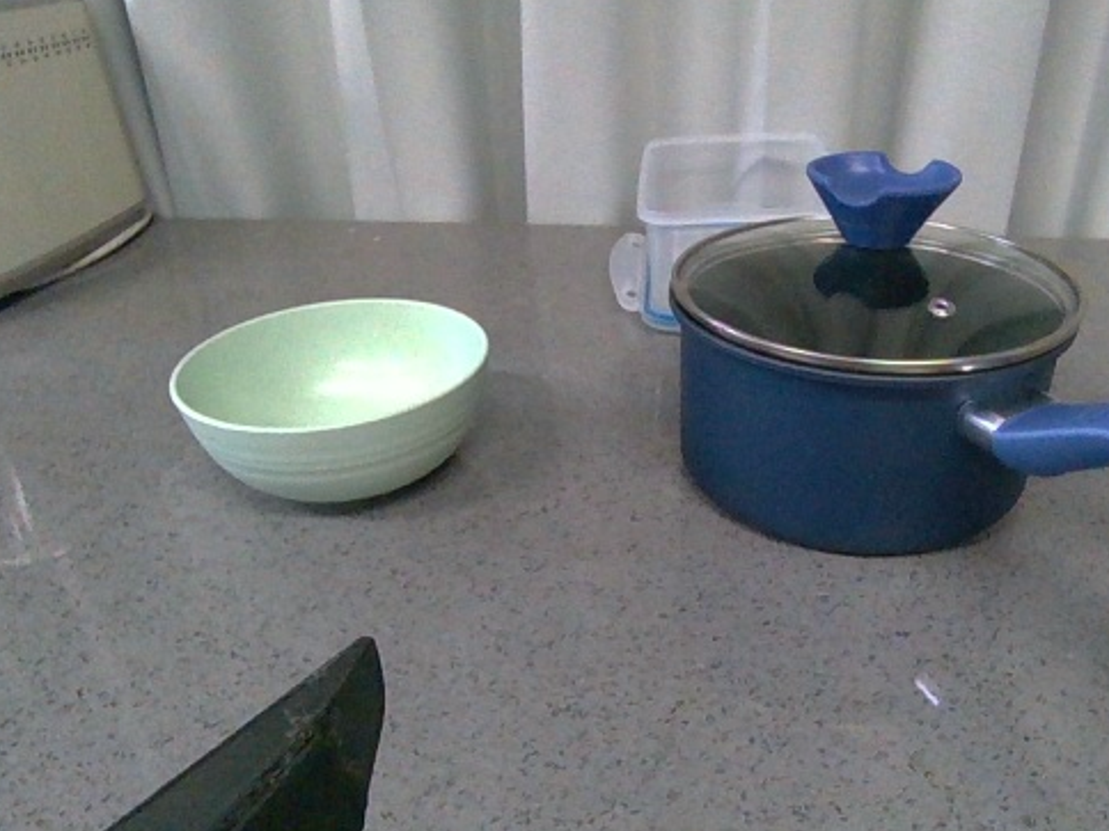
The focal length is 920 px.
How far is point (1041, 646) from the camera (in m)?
0.315
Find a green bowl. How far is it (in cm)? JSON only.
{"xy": [337, 401], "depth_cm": 44.4}
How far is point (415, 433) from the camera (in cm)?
36.8
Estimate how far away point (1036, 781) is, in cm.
26.6
